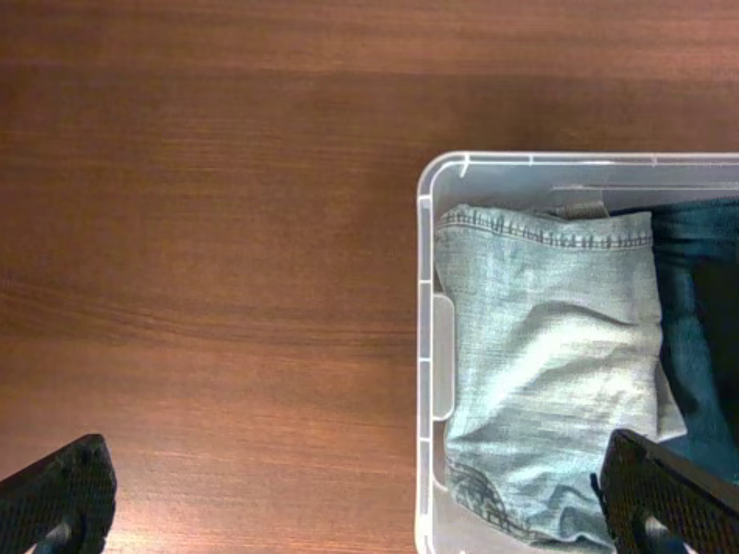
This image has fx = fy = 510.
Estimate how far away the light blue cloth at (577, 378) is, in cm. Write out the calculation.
Real span ≈ 14.1 cm
Endpoints: (457, 384), (656, 375)
Span in pixels = √((656 − 457)² + (384 − 375)²) = 199 px
Distance = focal length × real span ÷ span in pixels = 510 × 14.1 ÷ 199 = 36.1 cm
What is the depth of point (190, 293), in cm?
48.6
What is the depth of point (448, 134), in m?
0.484
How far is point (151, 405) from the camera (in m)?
0.477
